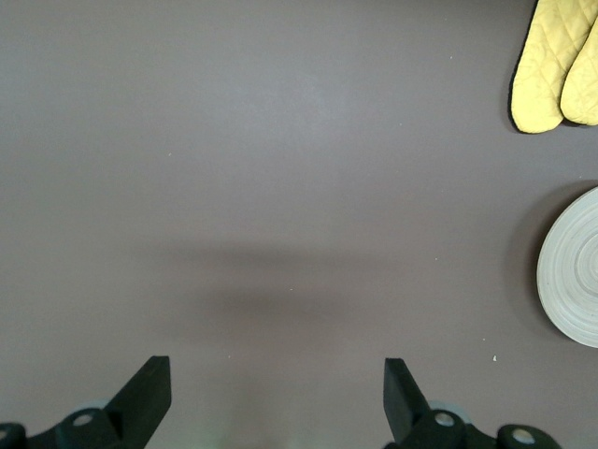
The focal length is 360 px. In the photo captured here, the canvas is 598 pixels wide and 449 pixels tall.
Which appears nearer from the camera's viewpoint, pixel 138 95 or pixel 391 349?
pixel 138 95

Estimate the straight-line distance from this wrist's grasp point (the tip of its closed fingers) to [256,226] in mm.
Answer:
445

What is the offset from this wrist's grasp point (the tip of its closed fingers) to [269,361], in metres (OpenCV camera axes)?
(-0.047, 0.175, 0.481)

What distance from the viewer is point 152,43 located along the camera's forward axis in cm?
54.4

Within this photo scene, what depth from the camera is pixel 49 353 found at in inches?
24.60

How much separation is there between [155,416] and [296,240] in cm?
47.6

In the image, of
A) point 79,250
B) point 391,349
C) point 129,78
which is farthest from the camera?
point 391,349

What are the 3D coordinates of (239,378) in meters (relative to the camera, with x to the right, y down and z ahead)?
(-0.112, 0.269, 0.648)

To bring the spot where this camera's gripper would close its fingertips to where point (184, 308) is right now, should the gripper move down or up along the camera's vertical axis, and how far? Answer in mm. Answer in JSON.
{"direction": "down", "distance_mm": 74}

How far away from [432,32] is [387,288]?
419 millimetres

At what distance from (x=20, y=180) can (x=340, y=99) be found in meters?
0.525

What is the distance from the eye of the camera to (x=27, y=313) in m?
0.611

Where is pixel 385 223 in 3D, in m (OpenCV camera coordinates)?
(0.141, -0.009, 0.609)

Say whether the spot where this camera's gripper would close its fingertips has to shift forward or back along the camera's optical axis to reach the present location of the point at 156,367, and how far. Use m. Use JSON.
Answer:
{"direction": "back", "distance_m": 0.026}

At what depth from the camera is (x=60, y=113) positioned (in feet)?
1.825

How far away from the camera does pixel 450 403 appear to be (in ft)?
2.221

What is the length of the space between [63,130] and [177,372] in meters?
0.445

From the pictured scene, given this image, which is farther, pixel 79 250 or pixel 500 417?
pixel 500 417

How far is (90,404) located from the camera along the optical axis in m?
0.645

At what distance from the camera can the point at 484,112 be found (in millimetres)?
584

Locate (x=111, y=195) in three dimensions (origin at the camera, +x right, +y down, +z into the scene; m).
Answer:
(-0.307, -0.054, 0.582)

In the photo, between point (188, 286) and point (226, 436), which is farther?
point (226, 436)

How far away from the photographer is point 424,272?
62.8cm

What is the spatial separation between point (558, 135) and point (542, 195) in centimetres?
10.2

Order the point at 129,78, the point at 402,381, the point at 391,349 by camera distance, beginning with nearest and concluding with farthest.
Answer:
the point at 402,381
the point at 129,78
the point at 391,349

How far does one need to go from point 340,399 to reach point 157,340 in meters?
0.347

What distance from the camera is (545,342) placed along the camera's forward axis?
2.177 ft
